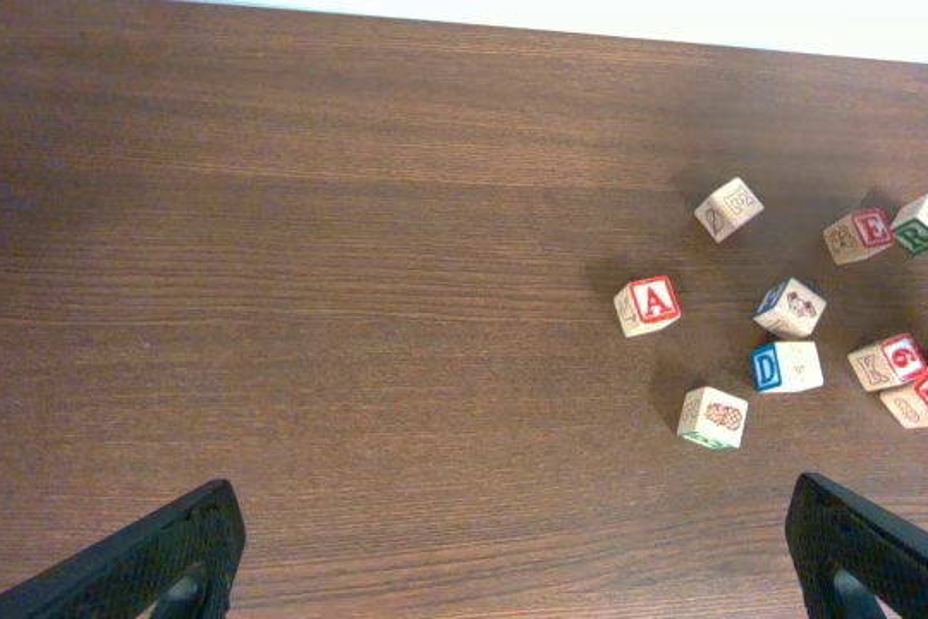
<question>Compared with the jaws, is the pale block near [714, 411] on the left or the right?</question>
<answer>Right, as far as I can tell.</answer>
<question>What is the distance between the camera and the pale block near [714, 411]?</question>
<answer>Its depth is about 13.9 in.</answer>
